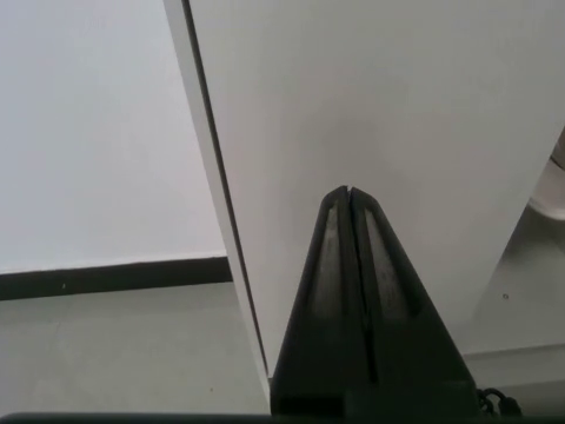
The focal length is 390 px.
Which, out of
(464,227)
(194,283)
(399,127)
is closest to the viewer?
(399,127)

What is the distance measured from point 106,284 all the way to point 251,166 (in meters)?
0.610

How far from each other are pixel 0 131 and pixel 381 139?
1.764 ft

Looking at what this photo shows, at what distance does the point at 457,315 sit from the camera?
395 mm

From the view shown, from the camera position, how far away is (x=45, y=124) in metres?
0.538

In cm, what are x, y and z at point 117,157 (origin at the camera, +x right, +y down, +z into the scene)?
(-23.4, -7.8, 57.0)

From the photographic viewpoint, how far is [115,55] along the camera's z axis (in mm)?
476

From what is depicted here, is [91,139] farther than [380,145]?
Yes

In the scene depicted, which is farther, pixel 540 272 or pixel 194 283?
pixel 194 283

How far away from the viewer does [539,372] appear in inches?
22.22

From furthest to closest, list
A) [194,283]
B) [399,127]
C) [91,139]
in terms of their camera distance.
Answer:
[194,283], [91,139], [399,127]

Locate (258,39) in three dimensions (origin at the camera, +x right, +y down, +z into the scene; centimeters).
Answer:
(-1.1, -8.5, 19.1)

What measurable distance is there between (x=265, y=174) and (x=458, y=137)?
0.127m

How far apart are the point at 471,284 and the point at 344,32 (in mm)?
278

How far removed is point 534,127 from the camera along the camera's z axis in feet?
0.787

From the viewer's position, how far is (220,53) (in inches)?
7.64

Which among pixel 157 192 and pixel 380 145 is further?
pixel 157 192

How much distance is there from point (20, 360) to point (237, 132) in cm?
67.8

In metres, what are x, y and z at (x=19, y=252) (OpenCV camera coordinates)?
(-0.449, 0.070, 0.699)

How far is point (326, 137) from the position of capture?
22.8 cm

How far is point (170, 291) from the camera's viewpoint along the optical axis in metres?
0.742

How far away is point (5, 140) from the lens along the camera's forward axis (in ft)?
1.820

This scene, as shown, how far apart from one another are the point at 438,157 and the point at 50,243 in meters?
0.666
